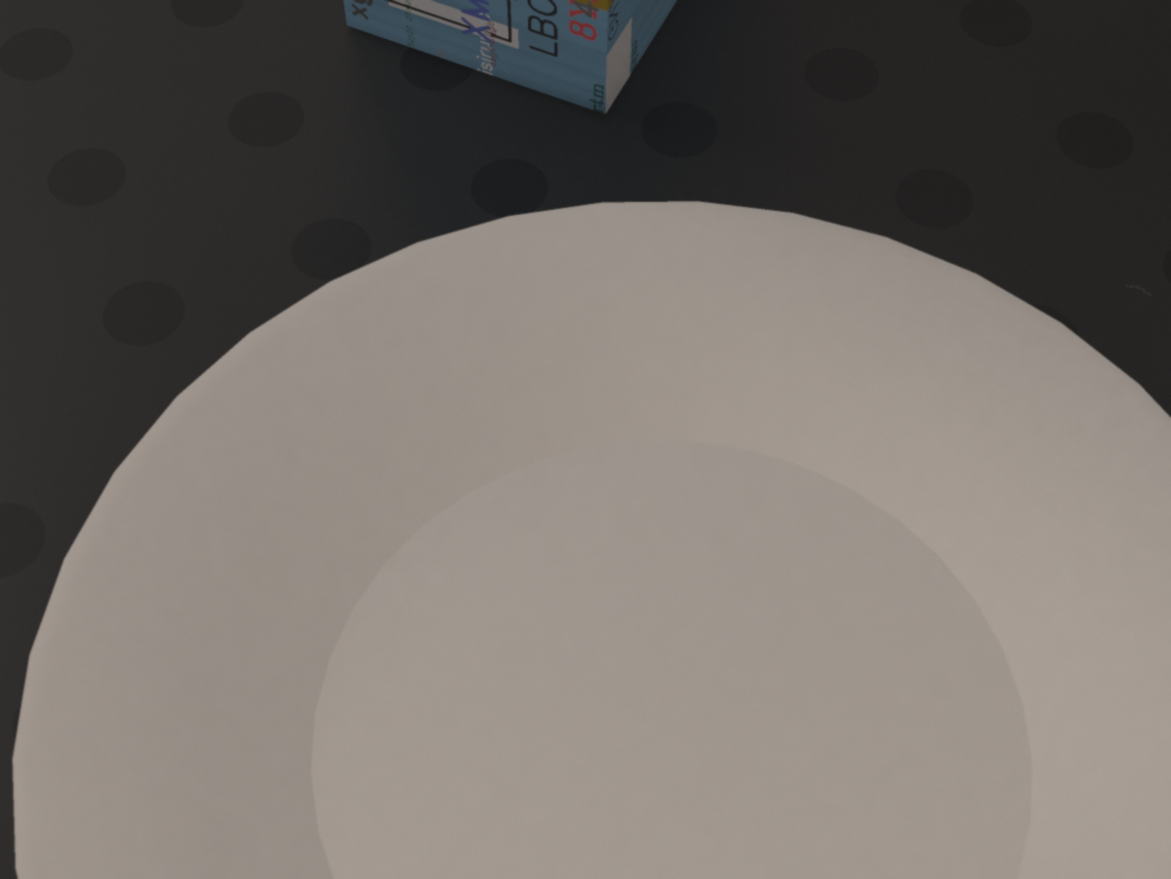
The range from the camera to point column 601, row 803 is 0.322 m.
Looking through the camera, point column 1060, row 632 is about 0.337 m away.
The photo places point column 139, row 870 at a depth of 0.304 m.
